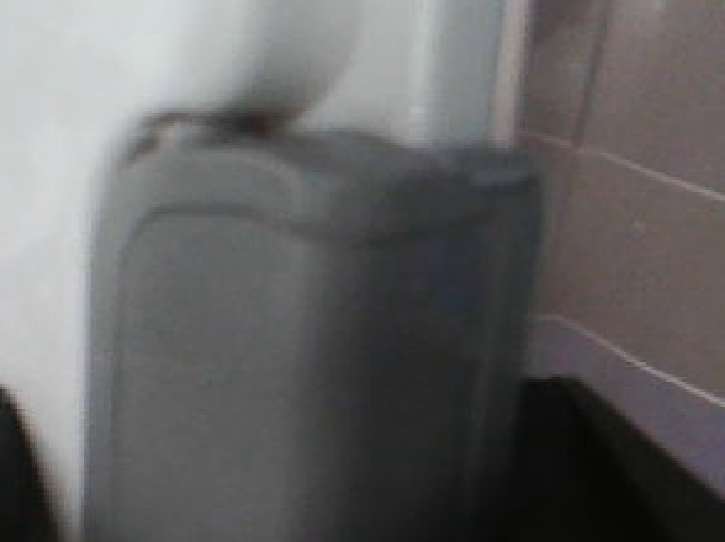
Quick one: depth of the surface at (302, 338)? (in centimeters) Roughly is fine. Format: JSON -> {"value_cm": 8}
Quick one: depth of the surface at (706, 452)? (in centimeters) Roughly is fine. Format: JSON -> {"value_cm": 14}
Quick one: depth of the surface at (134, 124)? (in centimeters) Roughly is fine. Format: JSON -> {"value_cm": 10}
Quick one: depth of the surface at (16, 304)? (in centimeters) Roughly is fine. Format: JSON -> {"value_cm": 12}
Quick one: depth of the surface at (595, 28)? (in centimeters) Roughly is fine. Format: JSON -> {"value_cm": 10}
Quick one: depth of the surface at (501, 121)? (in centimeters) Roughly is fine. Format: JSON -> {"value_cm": 9}
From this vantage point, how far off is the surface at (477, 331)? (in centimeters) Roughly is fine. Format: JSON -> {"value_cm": 9}
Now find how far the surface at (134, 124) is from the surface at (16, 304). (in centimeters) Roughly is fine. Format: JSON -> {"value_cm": 3}
